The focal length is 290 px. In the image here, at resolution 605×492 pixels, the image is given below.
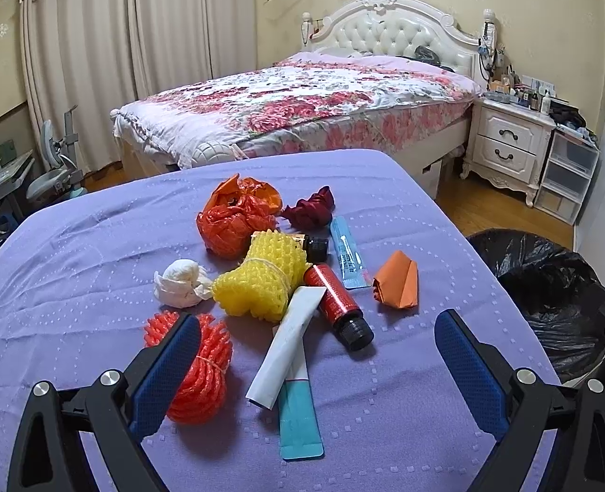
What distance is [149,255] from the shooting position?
0.925 ft

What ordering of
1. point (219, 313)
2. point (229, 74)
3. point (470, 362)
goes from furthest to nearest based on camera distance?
1. point (229, 74)
2. point (219, 313)
3. point (470, 362)

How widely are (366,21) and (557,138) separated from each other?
69.57 inches

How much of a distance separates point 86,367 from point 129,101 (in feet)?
9.069

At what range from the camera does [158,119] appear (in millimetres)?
822

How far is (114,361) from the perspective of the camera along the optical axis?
0.182m

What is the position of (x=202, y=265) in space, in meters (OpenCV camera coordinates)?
(-0.096, 0.019, 0.267)

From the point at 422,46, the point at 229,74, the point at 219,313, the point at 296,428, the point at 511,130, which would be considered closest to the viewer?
the point at 296,428

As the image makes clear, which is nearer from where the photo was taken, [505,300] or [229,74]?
[505,300]

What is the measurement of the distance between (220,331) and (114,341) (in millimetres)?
116

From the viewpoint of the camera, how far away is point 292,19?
2.446 metres

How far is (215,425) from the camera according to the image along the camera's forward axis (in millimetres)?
149

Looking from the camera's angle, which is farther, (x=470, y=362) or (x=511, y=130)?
(x=511, y=130)

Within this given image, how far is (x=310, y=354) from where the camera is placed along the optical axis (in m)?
0.188

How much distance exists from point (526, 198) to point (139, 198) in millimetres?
1913

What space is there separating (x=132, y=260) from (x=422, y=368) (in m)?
0.293

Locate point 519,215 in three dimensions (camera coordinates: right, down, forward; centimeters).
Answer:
(125.1, -16.6, 132.5)

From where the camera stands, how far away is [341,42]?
214.6 cm

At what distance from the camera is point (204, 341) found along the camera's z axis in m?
0.156

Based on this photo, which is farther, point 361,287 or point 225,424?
point 361,287

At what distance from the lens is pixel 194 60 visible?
2.310 meters

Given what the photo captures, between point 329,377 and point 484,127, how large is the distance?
1.798 m

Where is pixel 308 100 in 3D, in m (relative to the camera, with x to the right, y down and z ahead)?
(0.015, -0.427, 0.779)
